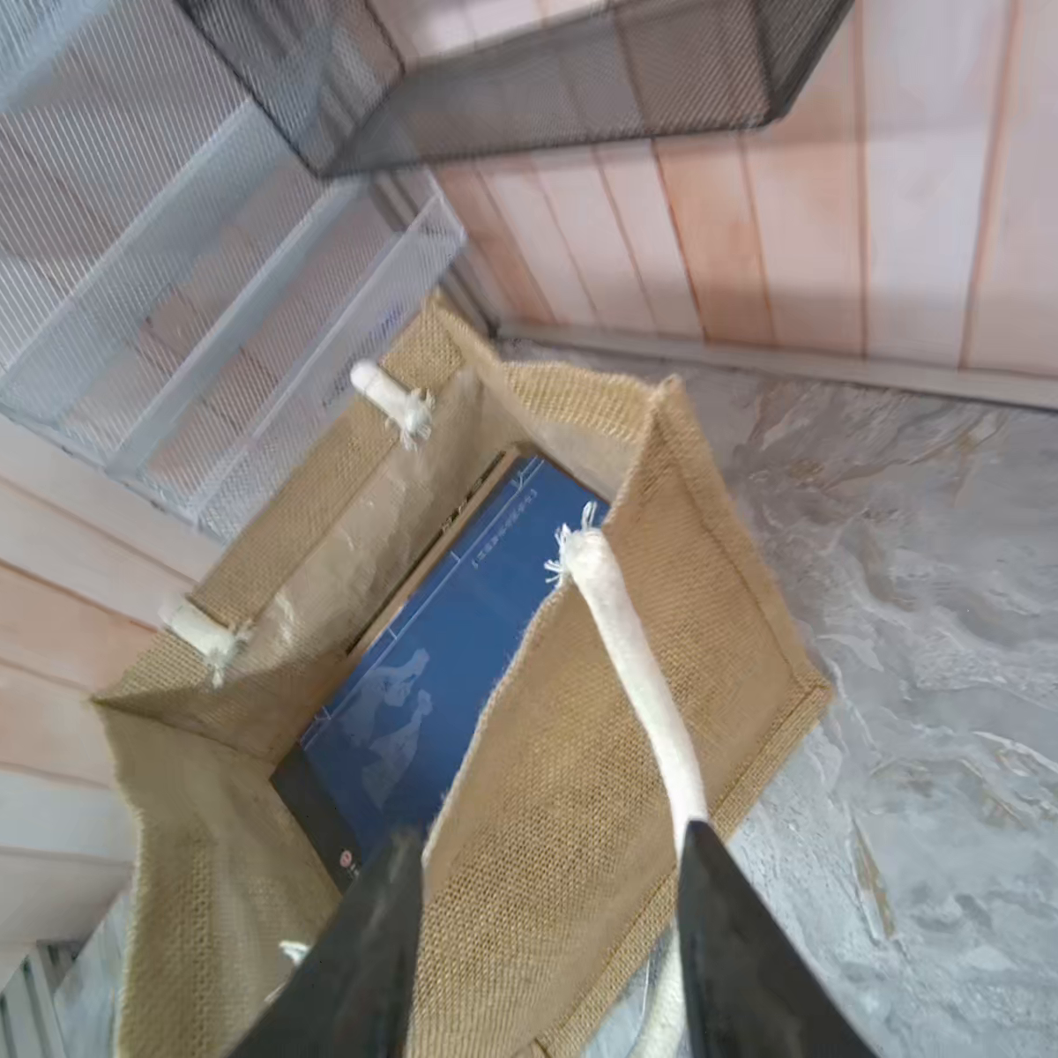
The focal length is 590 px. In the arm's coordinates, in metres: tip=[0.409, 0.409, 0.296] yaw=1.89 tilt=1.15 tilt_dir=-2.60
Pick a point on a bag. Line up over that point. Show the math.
Bag: pixel (548, 901)
Spot straight below the gripper: (813, 951)
Gap right in the picture ≈ -0.073 m
Gap up in the picture ≈ 0.011 m
Picture right, in the arm's axes = (cos(yaw), sin(yaw)) = (cos(1.89), sin(1.89)) = (-0.314, 0.949)
Picture up, in the arm's axes = (-sin(yaw), cos(yaw)) = (-0.949, -0.314)
Move = gap right × picture right + gap up × picture up = -0.073 × (-0.314, 0.949) + 0.011 × (-0.949, -0.314) = (0.012, -0.073) m
New position = tip + move = (0.409, 0.409) + (0.012, -0.073) = (0.421, 0.336) m
Length of the move = √(0.012² + (-0.073)²) = 0.074 m
Lined up to begin with (within 0.02 m)? 0.074 ≥ 0.02, so no
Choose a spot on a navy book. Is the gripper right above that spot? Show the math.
Navy book: pixel (367, 773)
Spot straight below the gripper: (813, 951)
Gap right in the picture ≈ -0.166 m
Gap up in the picture ≈ 0.062 m
Picture right, in the arm's axes = (cos(yaw), sin(yaw)) = (cos(1.89), sin(1.89)) = (-0.314, 0.949)
Picture up, in the arm's axes = (-sin(yaw), cos(yaw)) = (-0.949, -0.314)
Move = gap right × picture right + gap up × picture up = -0.166 × (-0.314, 0.949) + 0.062 × (-0.949, -0.314) = (-0.007, -0.177) m
New position = tip + move = (0.409, 0.409) + (-0.007, -0.177) = (0.402, 0.232) m
Length of the move = √((-0.007)² + (-0.177)²) = 0.177 m
Lined up (within 0.02 m)? 0.177 ≥ 0.02, so no
